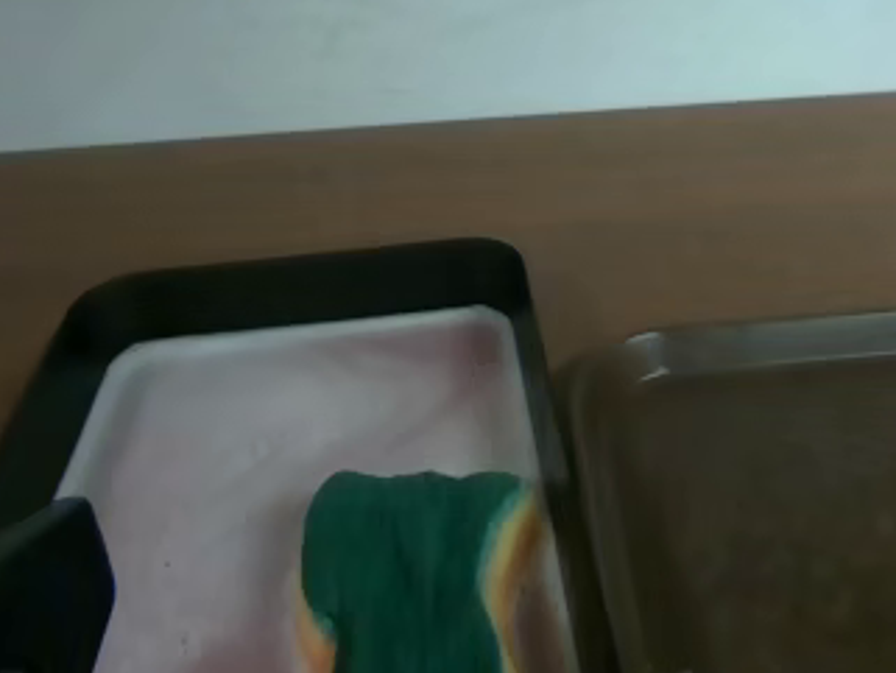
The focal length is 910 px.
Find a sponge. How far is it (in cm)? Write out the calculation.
Pixel: (420, 540)
Endpoints: (300, 597), (514, 597)
Size in the image = 514 - 300 = 214 px
True size: about 6.0 cm
Depth = focal length * true size / size in the image = 910 * 6.0 / 214 = 25.5 cm
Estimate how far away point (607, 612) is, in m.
0.269
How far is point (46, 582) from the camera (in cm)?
8.5
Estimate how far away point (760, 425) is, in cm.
34.9
